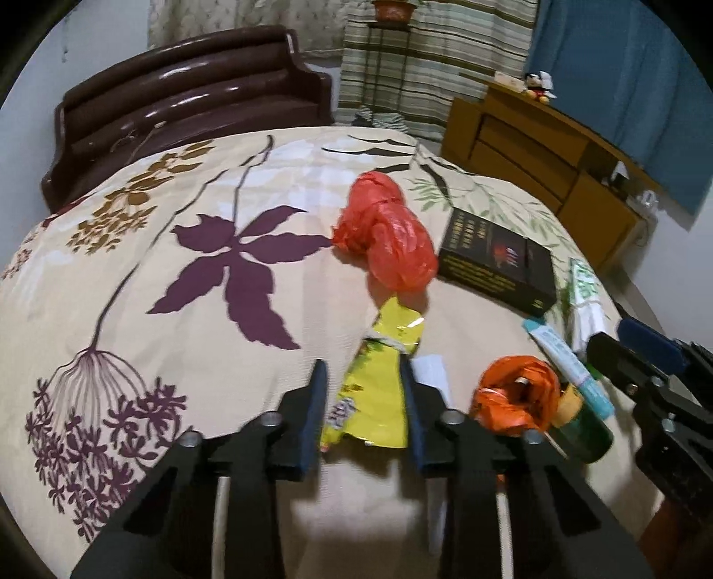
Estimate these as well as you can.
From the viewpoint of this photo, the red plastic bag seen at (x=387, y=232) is 14.1 centimeters away.
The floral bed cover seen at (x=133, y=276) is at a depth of 14.8 centimeters.
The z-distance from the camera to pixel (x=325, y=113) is 148.1 centimeters.
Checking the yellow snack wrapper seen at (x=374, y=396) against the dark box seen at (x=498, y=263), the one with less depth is the yellow snack wrapper.
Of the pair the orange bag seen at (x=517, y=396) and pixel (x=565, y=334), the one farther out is pixel (x=565, y=334).
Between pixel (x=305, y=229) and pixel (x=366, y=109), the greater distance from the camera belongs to pixel (x=366, y=109).
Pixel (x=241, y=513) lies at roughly 4.2 centimeters from the camera.
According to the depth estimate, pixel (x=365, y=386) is 10.8 centimeters from the camera.
